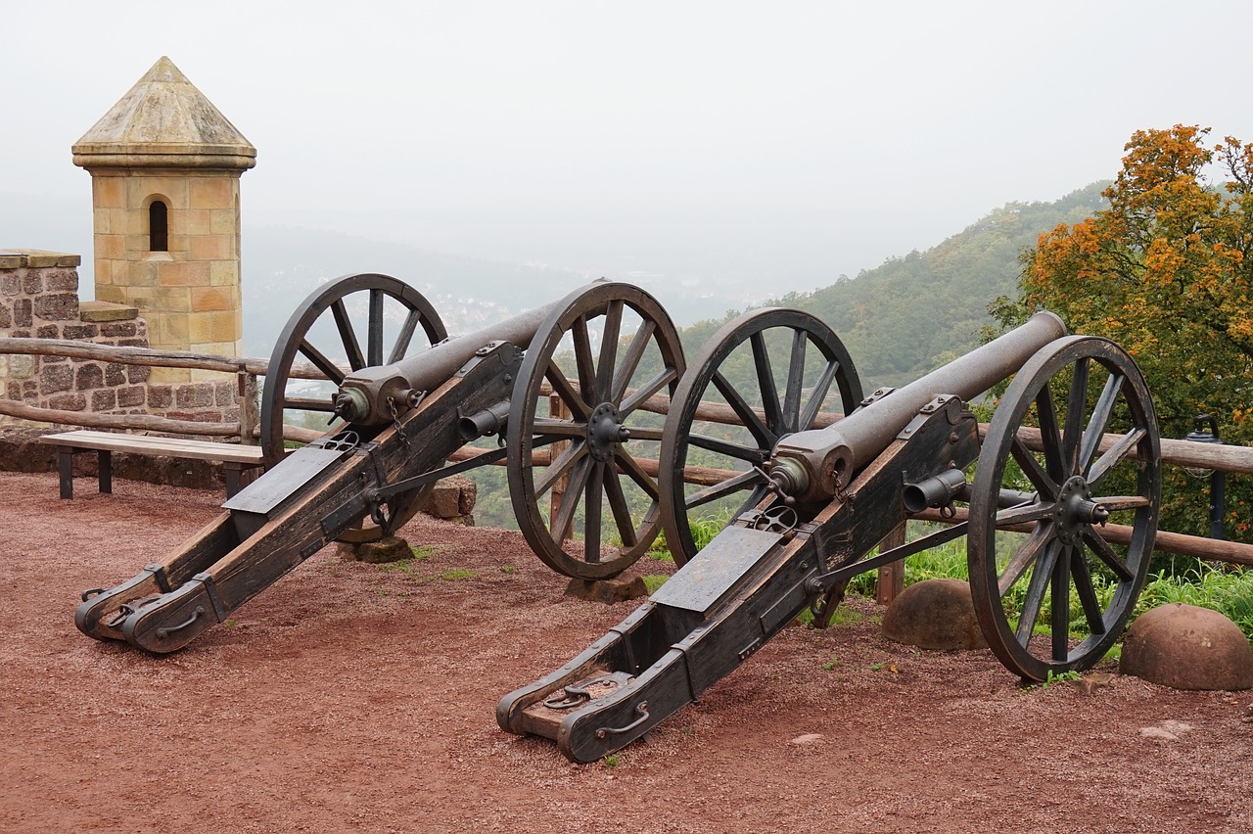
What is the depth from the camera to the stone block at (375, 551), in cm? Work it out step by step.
Edges: (337, 555), (411, 547)
Physical size parallel to the image plane ≈ 33.1 cm
Apparent size = √((411 − 337)² + (555 − 547)²) = 74 px
Focal length ≈ 1360 px
Distance from the camera = focal length × physical size ÷ apparent size = 1360 × 33.1 ÷ 74 = 608.3 cm
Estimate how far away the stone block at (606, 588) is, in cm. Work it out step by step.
Edges: (564, 595), (645, 585)
Physical size parallel to the image plane ≈ 32.7 cm
Apparent size = √((645 − 564)² + (595 − 585)²) = 82 px
Distance from the camera = focal length × physical size ÷ apparent size = 1360 × 32.7 ÷ 82 = 542.3 cm
